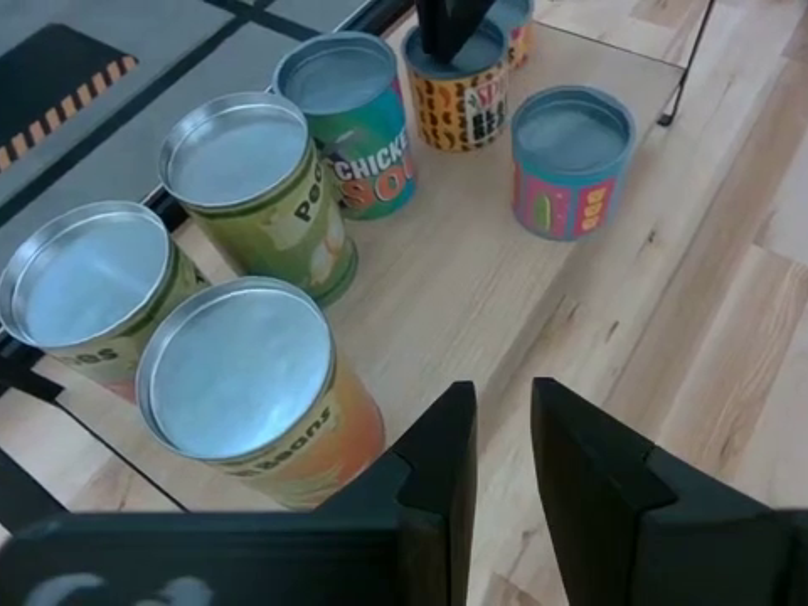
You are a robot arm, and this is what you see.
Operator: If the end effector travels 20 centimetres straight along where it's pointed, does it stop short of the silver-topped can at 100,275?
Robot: no
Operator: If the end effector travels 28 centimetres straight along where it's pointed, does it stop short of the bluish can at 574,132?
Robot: no
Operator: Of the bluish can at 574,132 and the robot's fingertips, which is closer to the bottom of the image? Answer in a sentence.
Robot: The robot's fingertips are nearer the bottom of the image than the bluish can at 574,132.
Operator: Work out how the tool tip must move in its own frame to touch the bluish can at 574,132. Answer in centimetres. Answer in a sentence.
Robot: Shift 5.5 centimetres to the right, 4.5 centimetres up and 20.8 centimetres forward.
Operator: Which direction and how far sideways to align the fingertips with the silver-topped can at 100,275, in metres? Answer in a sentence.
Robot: For the fingers to line up with the silver-topped can at 100,275, the hand should shift 0.151 metres to the left.
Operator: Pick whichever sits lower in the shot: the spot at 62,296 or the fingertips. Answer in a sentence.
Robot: The fingertips are lower in the shot.
